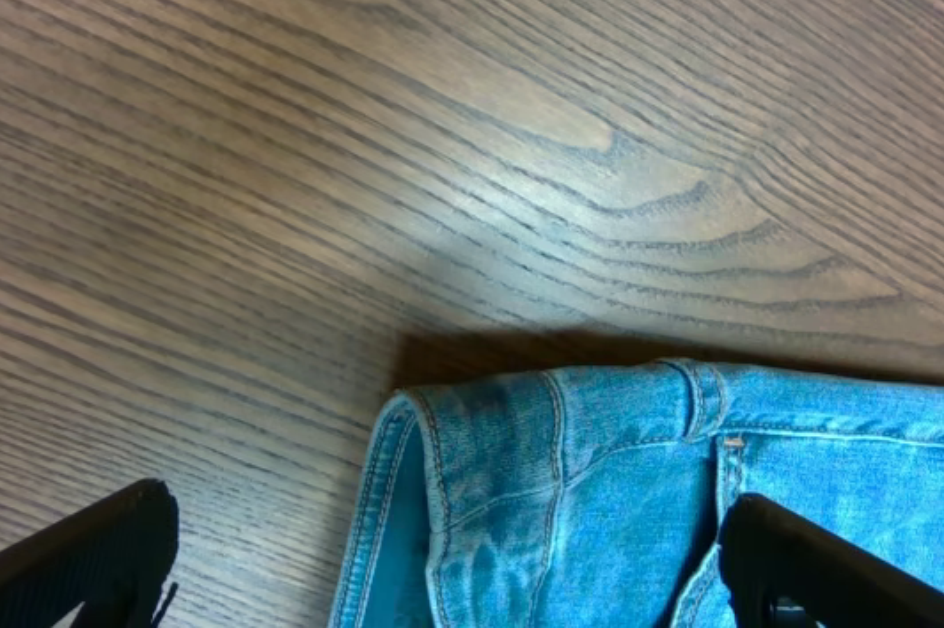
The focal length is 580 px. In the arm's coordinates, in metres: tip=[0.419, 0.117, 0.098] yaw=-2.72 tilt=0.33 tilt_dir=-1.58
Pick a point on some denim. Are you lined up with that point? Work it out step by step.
Denim: at (554, 478)
Going straight down, the gripper lands at: (415, 392)
Offset right in the image ≈ 0.044 m
Offset up in the image ≈ -0.032 m
Image right, in the arm's axes = (cos(yaw), sin(yaw)) = (cos(-2.72), sin(-2.72)) = (-0.912, -0.409)
Image up, in the arm's axes = (-sin(yaw), cos(yaw)) = (0.409, -0.912)
Move = offset right × image right + offset up × image up = 0.044 × (-0.912, -0.409) + (-0.032) × (0.409, -0.912) = (-0.053, 0.011) m
Goal = tip + move = (0.419, 0.117) + (-0.053, 0.011) = (0.366, 0.128) m
Distance to move = √((-0.053)² + 0.011²) = 0.054 m
Lined up (within 0.02 m)? 0.054 ≥ 0.02, so no
